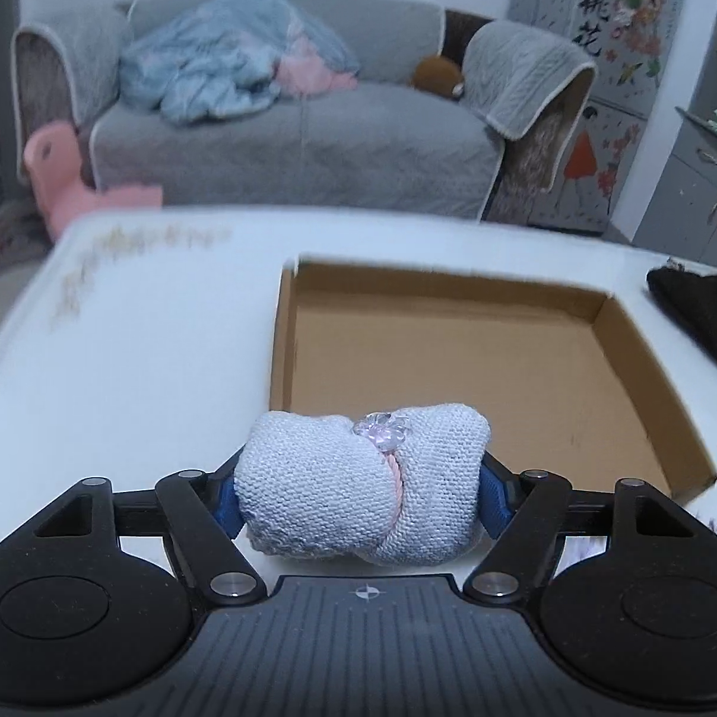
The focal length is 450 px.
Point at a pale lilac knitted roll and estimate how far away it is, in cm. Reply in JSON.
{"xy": [362, 481], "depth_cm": 11.6}
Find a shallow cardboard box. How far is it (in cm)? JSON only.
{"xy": [659, 387], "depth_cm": 33.7}
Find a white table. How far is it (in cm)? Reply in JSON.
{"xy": [129, 364], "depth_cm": 33.3}
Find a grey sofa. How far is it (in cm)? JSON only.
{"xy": [308, 126], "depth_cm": 106.7}
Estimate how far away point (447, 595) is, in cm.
5.8
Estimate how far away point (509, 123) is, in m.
1.080
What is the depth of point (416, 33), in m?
1.344
